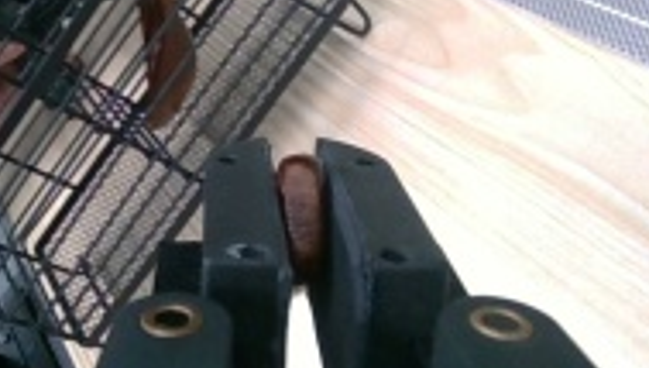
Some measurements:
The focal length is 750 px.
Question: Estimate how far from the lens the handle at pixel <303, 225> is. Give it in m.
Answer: 0.099 m.

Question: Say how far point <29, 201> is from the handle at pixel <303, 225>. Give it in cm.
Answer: 41.4 cm.

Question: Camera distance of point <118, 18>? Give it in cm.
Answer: 47.6 cm.

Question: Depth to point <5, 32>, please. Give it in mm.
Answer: 383 mm.

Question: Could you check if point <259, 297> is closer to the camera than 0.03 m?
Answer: Nope.

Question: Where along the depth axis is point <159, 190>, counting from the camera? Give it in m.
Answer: 0.391 m.

